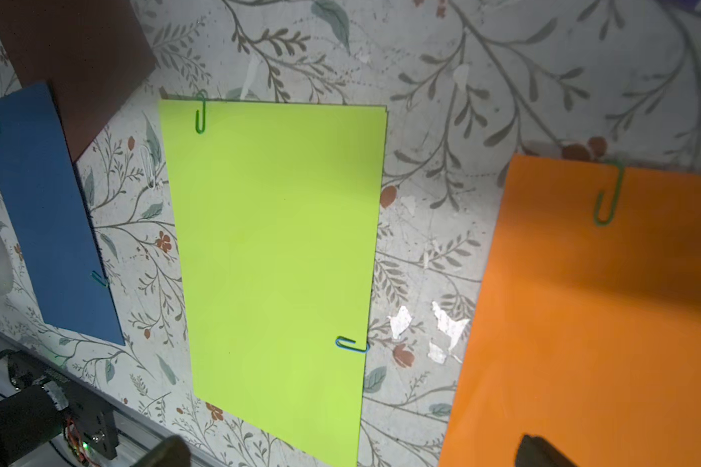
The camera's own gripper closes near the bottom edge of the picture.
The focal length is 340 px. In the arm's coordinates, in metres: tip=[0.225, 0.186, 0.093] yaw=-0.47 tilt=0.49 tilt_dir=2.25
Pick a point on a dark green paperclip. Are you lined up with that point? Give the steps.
Dark green paperclip: at (602, 222)
Spot straight below the gripper: (435, 328)
Offset right in the picture ~ 0.060 m
Offset up in the picture ~ 0.055 m
Picture right, in the arm's axes = (cos(yaw), sin(yaw)) = (cos(-0.47), sin(-0.47)) = (0.892, -0.453)
Picture up, in the arm's axes = (-sin(yaw), cos(yaw)) = (0.453, 0.892)
Move = offset right * picture right + offset up * picture up = 0.060 * (0.892, -0.453) + 0.055 * (0.453, 0.892) = (0.078, 0.022) m
Target = tip + move = (0.225, 0.186) + (0.078, 0.022) = (0.303, 0.208) m
Length of the move = sqrt(0.078**2 + 0.022**2) = 0.081 m
Lined up (within 0.02 m)? 0.081 >= 0.02, so no
